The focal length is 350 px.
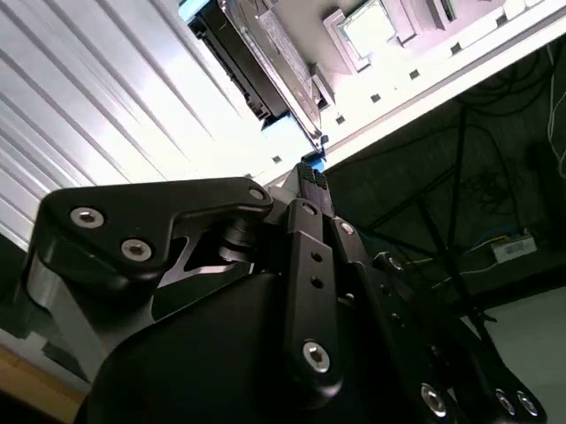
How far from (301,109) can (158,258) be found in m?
0.150

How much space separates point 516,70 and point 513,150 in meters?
0.279

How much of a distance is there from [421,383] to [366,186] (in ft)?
4.252

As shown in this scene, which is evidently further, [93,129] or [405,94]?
[93,129]

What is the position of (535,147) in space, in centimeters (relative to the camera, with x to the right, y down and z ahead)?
(88.8, -21.9, 121.1)

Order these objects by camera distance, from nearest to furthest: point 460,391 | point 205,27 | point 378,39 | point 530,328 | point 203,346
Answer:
point 203,346, point 460,391, point 205,27, point 378,39, point 530,328

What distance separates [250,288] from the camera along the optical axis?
0.084 meters

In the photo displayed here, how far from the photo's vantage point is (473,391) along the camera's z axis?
8.4 centimetres

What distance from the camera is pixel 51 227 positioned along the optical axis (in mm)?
68

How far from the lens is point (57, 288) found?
0.072 metres

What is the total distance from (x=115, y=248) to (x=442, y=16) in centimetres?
30.3

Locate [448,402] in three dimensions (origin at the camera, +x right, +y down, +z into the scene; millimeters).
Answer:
(33, 38, 68)

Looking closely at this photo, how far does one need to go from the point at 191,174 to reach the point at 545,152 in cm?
132.5

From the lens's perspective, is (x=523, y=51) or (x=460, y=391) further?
(x=523, y=51)

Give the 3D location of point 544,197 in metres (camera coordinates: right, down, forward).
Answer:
(0.991, -0.049, 1.306)

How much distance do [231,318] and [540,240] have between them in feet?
5.602

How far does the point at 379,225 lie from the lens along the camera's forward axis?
4.629ft

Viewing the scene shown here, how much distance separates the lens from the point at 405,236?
142.4 cm

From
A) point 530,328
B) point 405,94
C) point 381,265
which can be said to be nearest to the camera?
point 381,265

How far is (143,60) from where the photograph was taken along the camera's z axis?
33.5 cm

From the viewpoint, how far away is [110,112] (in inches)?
14.42

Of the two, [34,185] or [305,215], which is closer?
[305,215]

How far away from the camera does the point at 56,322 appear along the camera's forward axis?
75 mm
